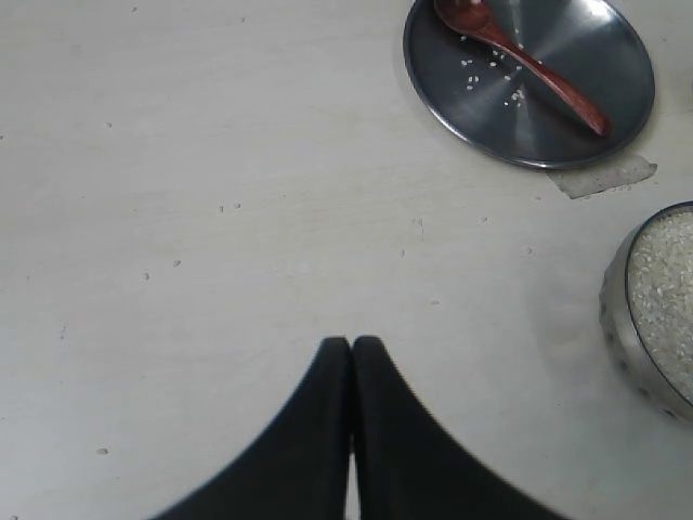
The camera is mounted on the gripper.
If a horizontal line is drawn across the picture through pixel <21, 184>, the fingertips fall below it.
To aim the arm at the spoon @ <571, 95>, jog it 174 mm right and 27 mm up.
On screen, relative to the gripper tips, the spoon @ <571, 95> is higher.
